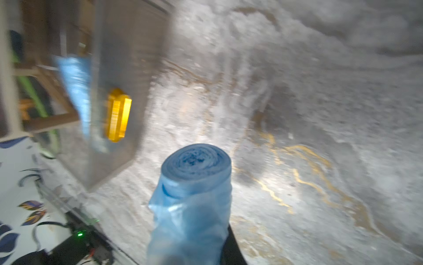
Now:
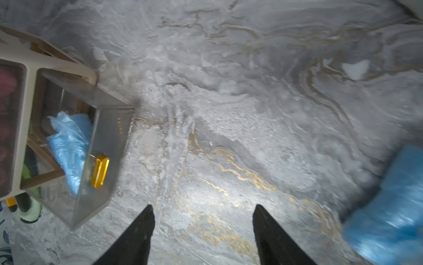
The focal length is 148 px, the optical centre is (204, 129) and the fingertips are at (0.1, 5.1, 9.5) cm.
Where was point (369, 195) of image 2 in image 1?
out of view
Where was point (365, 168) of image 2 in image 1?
out of view
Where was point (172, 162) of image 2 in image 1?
[215, 145]
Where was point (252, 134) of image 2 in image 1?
[390, 142]
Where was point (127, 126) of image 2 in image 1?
[153, 74]
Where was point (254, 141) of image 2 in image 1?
[389, 155]
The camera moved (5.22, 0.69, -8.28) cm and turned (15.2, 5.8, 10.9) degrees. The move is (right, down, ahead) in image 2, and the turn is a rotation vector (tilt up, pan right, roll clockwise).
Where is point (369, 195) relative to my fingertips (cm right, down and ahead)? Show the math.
Same point in image 1: out of view, so can't triangulate
Depth ≈ 15.7 cm
Right of the camera ≈ 17.5 cm
Down from the camera ≈ 6.5 cm
Offset = (right, down, depth) - fingertips = (17.5, 6.5, 15.7) - (0.1, 5.1, 9.5) = (17.4, 1.4, 6.2) cm
Between the fingers? no
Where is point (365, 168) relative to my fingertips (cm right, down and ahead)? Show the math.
Same point in image 1: out of view, so can't triangulate
Depth ≈ 15.6 cm
Right of the camera ≈ 17.0 cm
Down from the camera ≈ 3.8 cm
Offset = (right, down, depth) - fingertips = (17.0, 3.8, 15.6) - (0.1, 5.1, 9.5) = (16.9, -1.3, 6.1) cm
Between the fingers? no
